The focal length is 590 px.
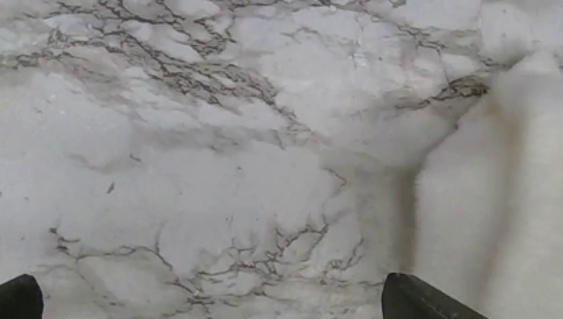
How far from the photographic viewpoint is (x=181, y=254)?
310 millimetres

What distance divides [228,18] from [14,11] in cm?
10.4

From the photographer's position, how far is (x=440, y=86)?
0.348 m

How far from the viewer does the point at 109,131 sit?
294mm

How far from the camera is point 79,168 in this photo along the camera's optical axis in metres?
0.291

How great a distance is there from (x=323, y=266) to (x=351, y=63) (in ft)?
0.372

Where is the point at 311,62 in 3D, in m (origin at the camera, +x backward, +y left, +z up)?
(-0.324, -0.015, 0.051)

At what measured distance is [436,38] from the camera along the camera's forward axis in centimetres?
34.5

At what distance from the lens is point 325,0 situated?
323 millimetres

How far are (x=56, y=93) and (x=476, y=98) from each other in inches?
9.21

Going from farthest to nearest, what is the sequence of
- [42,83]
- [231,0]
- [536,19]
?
[536,19]
[231,0]
[42,83]

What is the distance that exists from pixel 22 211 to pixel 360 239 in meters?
0.184

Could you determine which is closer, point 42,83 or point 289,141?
point 42,83

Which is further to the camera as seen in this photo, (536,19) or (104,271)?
(536,19)

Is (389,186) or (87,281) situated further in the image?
(389,186)

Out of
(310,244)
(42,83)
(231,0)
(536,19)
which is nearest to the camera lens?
(42,83)

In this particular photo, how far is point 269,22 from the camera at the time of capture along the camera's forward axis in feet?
1.033

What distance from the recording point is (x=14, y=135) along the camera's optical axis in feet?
0.919

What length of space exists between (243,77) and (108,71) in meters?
0.069

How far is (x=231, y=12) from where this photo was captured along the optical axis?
308 millimetres

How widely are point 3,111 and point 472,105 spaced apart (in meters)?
0.256

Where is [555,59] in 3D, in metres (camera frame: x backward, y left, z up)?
(-0.369, -0.162, 0.059)

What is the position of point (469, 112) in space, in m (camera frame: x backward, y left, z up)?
(-0.356, -0.109, 0.026)
